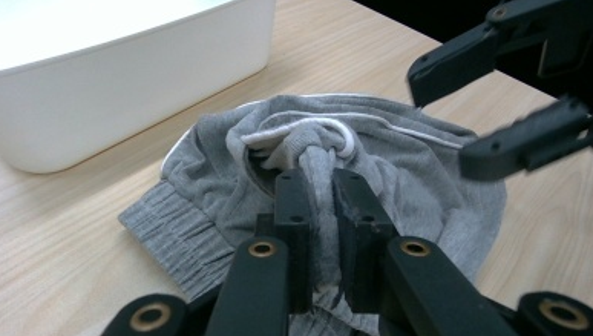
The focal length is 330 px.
Along the viewing direction, how far away is the spot at pixel (x=28, y=9) (cm)? No need to be exact. Digits only.
=> 36
Along the viewing direction, how far away is the white bin at (x=120, y=95) (cm)? No need to be exact. Digits only.
=> 25
Along the viewing direction, how far away is the grey cloth at (x=321, y=180) (cm)? No need to be exact. Digits only.
=> 12
Along the viewing direction, how far away is the spot at pixel (x=590, y=227) (cm)? No need to be exact. Digits only.
=> 28
Along the viewing direction, how far away is the spot at pixel (x=55, y=258) (cm)? No need to be exact. Digits only.
=> 21
Along the viewing direction, how far away is the spot at pixel (x=265, y=273) (cm)? No need to be exact. Digits only.
=> 6
In three-dimensional space, how far apart are the grey cloth at (x=321, y=180) and the spot at pixel (x=28, y=9) (cm)? No need to be exact. Digits only.
=> 43
Quick one: the spot at pixel (x=209, y=244) nearer the lens than the spot at pixel (x=183, y=95)?
=> Yes
